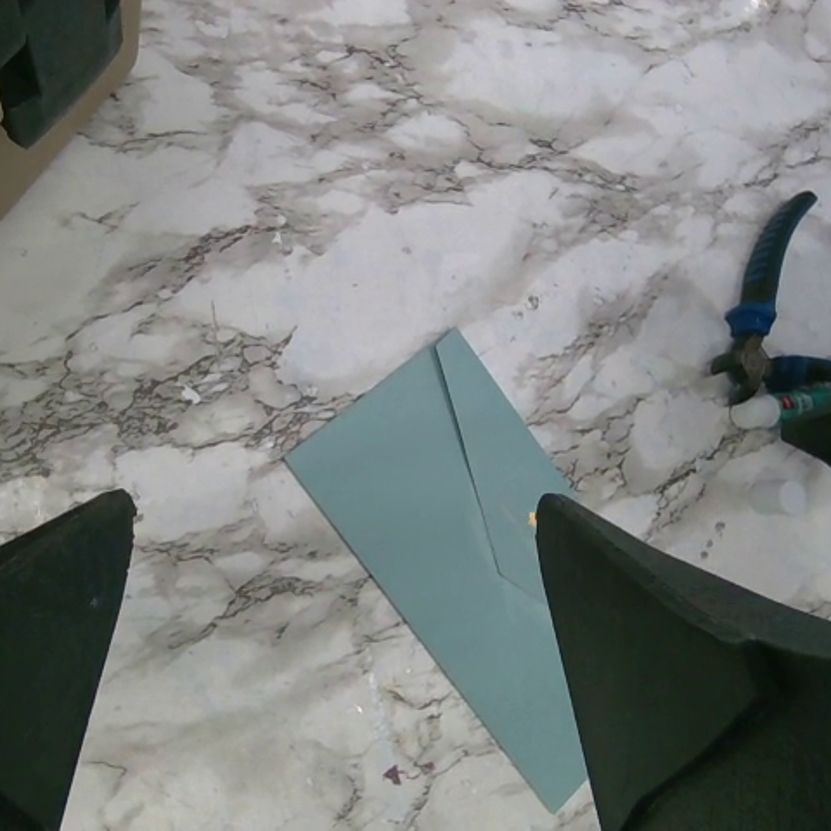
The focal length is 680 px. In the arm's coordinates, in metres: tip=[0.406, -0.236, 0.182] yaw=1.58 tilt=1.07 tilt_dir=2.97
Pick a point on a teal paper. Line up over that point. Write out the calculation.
Teal paper: at (430, 475)
Spot straight below the gripper: (235, 525)
Offset right in the image ~ 0.093 m
Offset up in the image ~ 0.024 m
Image right, in the arm's axes = (cos(yaw), sin(yaw)) = (cos(1.58), sin(1.58)) = (-0.009, 1.000)
Image up, in the arm's axes = (-sin(yaw), cos(yaw)) = (-1.000, -0.009)
Move = offset right * image right + offset up * image up = 0.093 * (-0.009, 1.000) + 0.024 * (-1.000, -0.009) = (-0.025, 0.093) m
Target = tip + move = (0.406, -0.236) + (-0.025, 0.093) = (0.381, -0.143) m
Length of the move = sqrt((-0.025)**2 + 0.093**2) = 0.096 m
Lined up before moving (within 0.02 m)? 0.096 >= 0.02, so no
